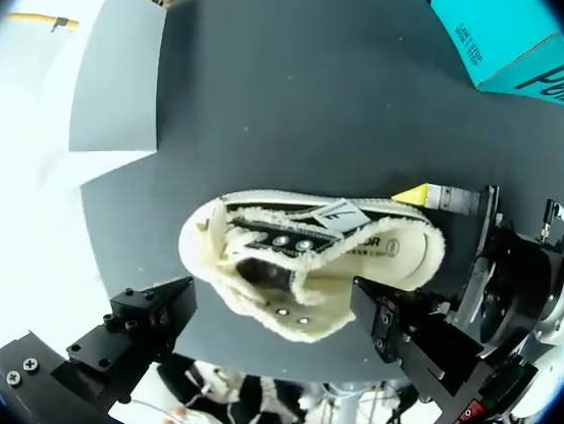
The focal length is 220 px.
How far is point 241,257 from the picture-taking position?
0.158 metres

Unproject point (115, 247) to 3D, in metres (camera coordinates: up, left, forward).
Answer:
(-0.077, 0.344, 0.347)

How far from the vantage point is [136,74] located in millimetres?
204

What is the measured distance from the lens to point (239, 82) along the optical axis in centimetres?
21.5

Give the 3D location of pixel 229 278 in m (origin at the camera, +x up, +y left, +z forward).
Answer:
(-0.053, 0.041, 0.164)

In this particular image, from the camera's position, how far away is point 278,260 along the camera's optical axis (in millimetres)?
131

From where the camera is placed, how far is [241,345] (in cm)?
28.7

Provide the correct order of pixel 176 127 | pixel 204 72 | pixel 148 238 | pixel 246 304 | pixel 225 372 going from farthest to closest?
1. pixel 225 372
2. pixel 148 238
3. pixel 176 127
4. pixel 204 72
5. pixel 246 304

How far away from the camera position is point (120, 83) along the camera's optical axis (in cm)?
18.3

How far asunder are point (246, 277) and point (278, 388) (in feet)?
3.214

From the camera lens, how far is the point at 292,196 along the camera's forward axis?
202mm

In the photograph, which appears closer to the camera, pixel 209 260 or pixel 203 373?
pixel 209 260

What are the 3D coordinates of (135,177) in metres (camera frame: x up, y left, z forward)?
(0.055, 0.238, 0.288)

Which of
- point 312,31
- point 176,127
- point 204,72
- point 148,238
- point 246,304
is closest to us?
point 246,304

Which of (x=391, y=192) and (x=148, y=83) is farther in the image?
(x=148, y=83)

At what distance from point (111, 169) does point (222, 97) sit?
10.24 inches

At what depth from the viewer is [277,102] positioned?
0.208m

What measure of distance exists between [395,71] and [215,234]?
235 millimetres

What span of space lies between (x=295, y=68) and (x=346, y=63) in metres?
0.055

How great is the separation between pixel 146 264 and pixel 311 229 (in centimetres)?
31.7

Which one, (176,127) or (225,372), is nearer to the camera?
(176,127)

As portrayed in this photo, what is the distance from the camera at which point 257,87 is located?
0.689 feet

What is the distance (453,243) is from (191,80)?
375 millimetres
